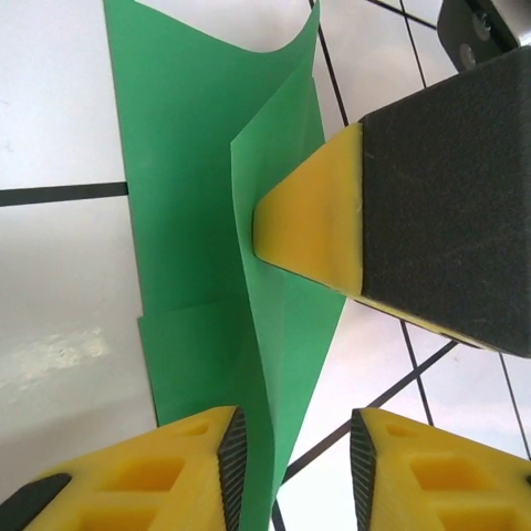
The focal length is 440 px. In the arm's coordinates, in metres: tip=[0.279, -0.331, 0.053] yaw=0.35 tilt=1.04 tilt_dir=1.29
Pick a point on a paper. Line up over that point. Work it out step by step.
Paper: at (236, 331)
Spot straight below the gripper: (187, 421)
Error right in the picture ≈ 0.014 m
Error up in the picture ≈ 0.028 m
Picture right, in the arm's axes = (cos(yaw), sin(yaw)) = (cos(0.35), sin(0.35)) = (0.939, 0.343)
Picture up, in the arm's axes = (-sin(yaw), cos(yaw)) = (-0.343, 0.939)
Move = error right · picture right + error up · picture up = 0.014 · (0.939, 0.343) + 0.028 · (-0.343, 0.939) = (0.004, 0.031) m
Target = tip + move = (0.279, -0.331) + (0.004, 0.031) = (0.283, -0.300) m
Distance to move = √(0.004² + 0.031²) = 0.031 m
Already lined up (within 0.02 m)? 0.031 ≥ 0.02, so no
